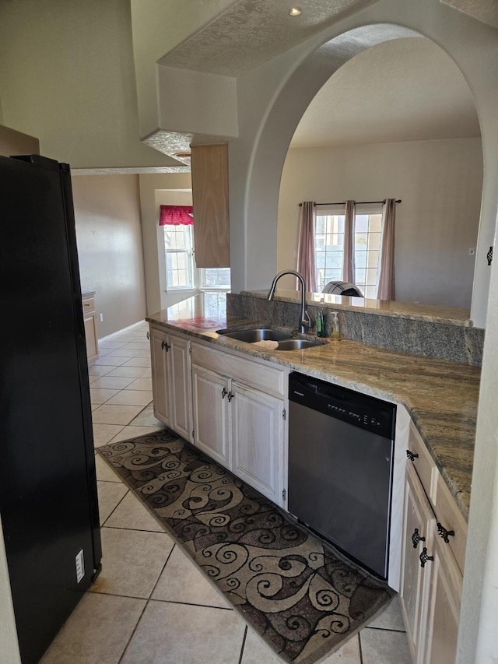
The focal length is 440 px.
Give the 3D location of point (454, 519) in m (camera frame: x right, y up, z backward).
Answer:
(0.49, -0.45, -1.04)

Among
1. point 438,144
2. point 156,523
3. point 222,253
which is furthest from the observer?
point 438,144

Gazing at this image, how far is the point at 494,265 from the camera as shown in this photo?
64cm

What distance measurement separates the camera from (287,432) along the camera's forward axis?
7.07 feet

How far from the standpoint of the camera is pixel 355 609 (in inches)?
68.7

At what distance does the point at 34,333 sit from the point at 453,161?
6438mm

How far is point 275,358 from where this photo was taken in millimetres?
2150

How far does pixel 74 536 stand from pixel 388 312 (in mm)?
1816

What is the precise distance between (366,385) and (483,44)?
1.39 meters

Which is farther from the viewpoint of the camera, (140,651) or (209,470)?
(209,470)

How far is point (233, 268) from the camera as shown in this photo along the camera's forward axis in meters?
3.53

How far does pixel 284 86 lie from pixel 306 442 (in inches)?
87.1

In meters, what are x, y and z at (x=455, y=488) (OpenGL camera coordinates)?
(0.48, -0.37, -1.02)

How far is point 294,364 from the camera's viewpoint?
2.05 metres

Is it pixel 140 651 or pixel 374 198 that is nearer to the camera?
pixel 140 651

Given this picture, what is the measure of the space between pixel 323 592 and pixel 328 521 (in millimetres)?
294

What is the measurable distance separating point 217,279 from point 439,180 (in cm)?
433

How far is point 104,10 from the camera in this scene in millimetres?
3752

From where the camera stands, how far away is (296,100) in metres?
2.94

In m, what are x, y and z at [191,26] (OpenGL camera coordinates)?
(-0.32, 1.68, -2.39)

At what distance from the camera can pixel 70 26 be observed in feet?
12.6

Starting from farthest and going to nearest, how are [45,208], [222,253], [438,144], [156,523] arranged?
[438,144] → [222,253] → [156,523] → [45,208]
